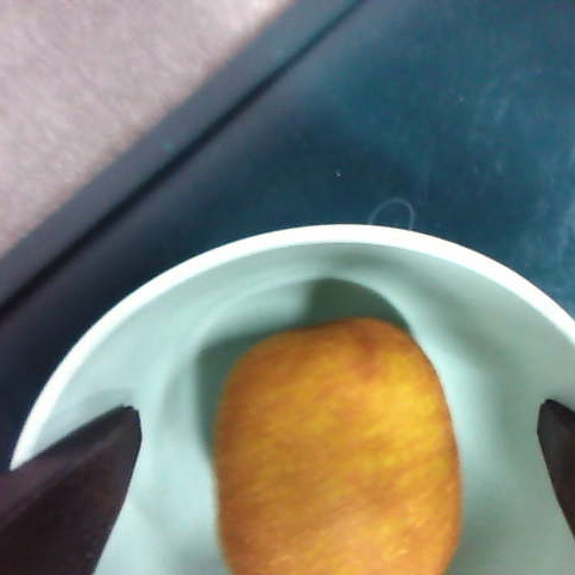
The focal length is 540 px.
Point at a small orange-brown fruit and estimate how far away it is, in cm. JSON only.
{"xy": [337, 454], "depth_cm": 11.2}
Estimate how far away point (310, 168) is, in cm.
15.8
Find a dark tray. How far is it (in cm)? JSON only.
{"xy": [537, 132], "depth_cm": 16.2}
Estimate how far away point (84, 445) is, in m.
0.102
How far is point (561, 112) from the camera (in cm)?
16.2
